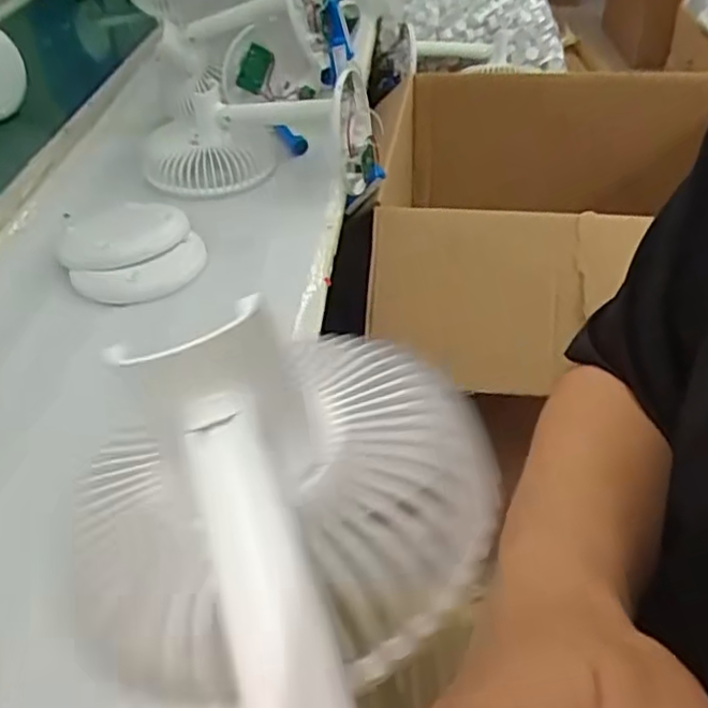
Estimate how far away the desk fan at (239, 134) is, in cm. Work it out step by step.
Endpoints: (145, 142), (373, 138)
Actual span ≈ 21.4 cm
Span in the image = √((373 - 145)² + (142 - 138)²) = 228 px
Focal length ≈ 700 px
Distance = focal length × actual span / span in the image = 700 × 21.4 / 228 = 65.7 cm
